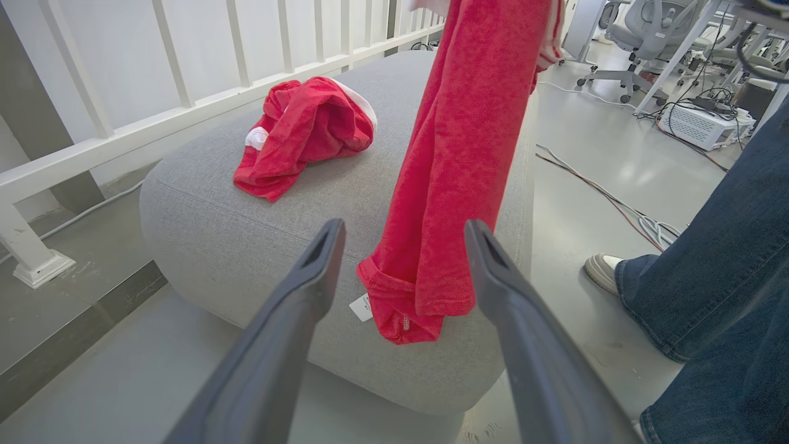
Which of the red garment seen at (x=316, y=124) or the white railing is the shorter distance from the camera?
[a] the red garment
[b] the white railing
a
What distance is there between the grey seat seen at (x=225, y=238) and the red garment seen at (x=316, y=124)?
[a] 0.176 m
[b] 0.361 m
a
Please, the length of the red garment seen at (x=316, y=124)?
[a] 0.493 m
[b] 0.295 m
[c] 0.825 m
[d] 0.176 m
d
